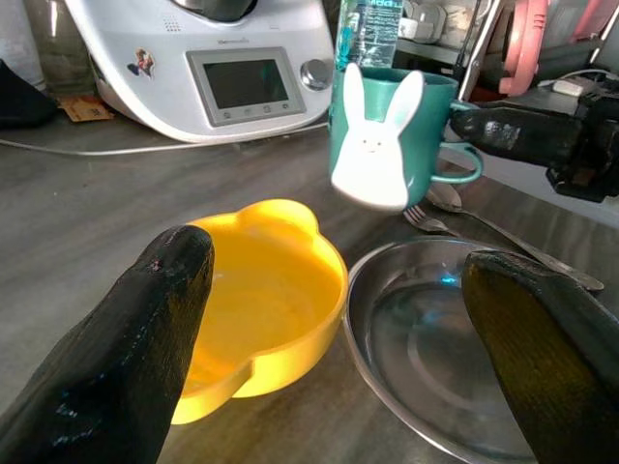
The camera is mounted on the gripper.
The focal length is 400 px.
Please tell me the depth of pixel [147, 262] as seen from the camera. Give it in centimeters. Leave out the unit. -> 7.7
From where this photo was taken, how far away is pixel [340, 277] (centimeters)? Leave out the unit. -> 19.8
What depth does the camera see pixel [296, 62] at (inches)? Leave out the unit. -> 18.7
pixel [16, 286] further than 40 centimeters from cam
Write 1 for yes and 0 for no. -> 0
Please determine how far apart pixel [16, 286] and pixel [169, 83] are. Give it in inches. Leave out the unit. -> 9.3
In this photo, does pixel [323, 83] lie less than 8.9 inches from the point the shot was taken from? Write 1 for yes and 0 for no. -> 0
